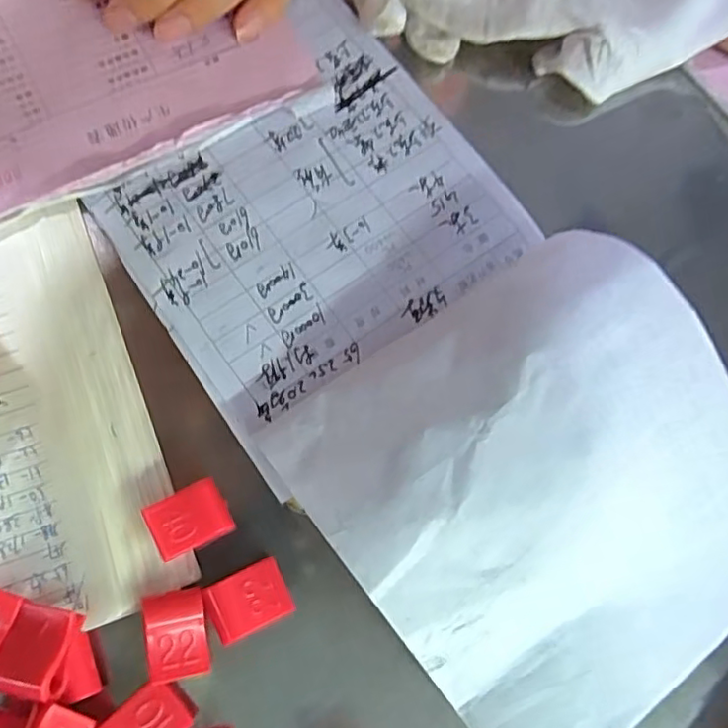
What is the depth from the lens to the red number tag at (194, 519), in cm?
21.5
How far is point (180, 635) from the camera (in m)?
0.200
